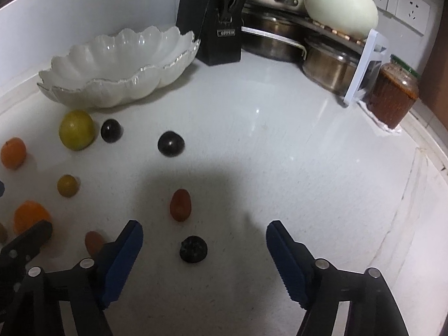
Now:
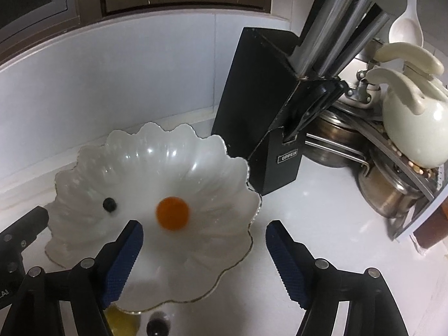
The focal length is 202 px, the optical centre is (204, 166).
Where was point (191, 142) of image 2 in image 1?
[155, 34]
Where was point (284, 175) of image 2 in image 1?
[228, 52]
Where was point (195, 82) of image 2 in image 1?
[161, 3]
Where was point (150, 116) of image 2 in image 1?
[126, 27]
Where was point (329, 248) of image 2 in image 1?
[271, 93]
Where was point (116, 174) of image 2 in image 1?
[98, 62]
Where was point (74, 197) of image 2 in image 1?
[64, 72]
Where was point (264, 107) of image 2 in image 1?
out of view
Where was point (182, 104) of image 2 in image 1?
[151, 19]
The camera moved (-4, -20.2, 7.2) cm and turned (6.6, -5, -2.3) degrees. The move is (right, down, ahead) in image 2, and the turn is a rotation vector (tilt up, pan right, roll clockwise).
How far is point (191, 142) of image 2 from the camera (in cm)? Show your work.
Match in image 1: (155, 34)
Lens distortion: too large to triangulate
Estimated depth: about 32.4 cm
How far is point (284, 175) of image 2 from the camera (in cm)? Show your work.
Match in image 1: (228, 52)
Lens distortion: too large to triangulate
Estimated depth: about 30.3 cm
